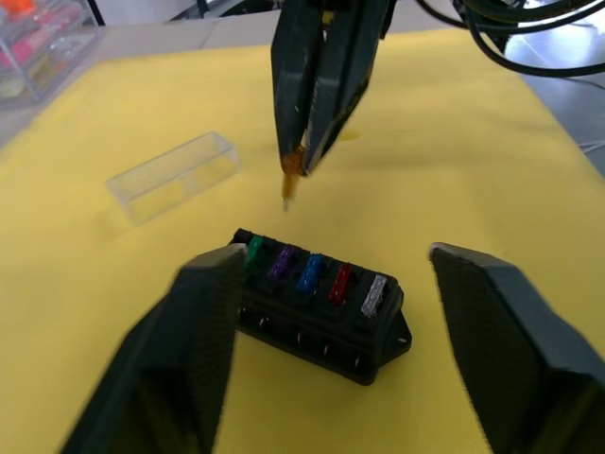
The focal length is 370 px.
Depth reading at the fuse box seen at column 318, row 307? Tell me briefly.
16.2 cm or so.
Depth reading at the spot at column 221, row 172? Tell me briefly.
28.0 cm or so.
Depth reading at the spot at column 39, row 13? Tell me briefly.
49.8 cm or so.
